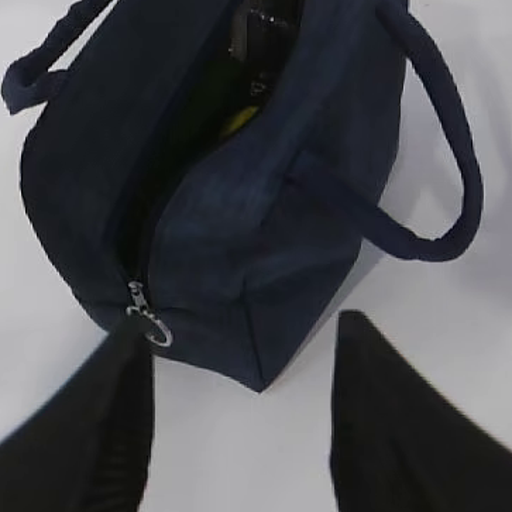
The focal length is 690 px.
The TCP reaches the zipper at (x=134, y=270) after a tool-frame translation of 46 mm left, 90 mm down and 196 mm forward.
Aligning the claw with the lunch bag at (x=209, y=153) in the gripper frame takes 9 mm left and 31 mm down.
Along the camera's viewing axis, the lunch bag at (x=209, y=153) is 315 mm out.
